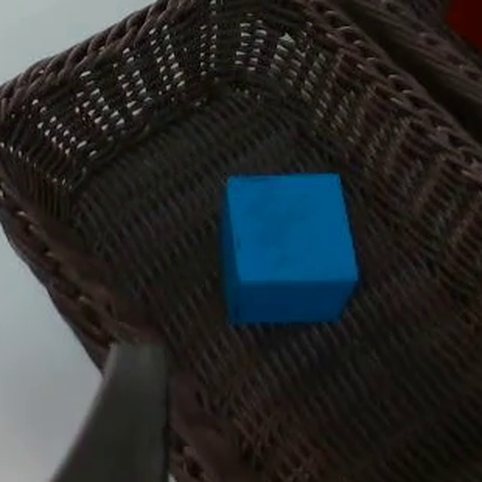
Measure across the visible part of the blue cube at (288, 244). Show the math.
Actual size: about 6.5 cm
Edge pixels: (287, 176), (291, 322)
Apparent size = sqrt((291 - 287)^2 + (322 - 176)^2) = 146 px
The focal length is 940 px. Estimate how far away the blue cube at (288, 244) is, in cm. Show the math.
Distance from the camera = focal length * actual size / apparent size = 940 * 6.5 / 146 = 41.8 cm
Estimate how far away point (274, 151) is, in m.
0.475
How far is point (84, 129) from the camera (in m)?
0.466
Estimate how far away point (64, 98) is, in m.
0.452
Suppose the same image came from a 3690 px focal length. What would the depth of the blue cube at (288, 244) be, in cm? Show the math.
Distance from the camera = focal length * actual size / apparent size = 3690 * 6.5 / 146 = 164.3 cm
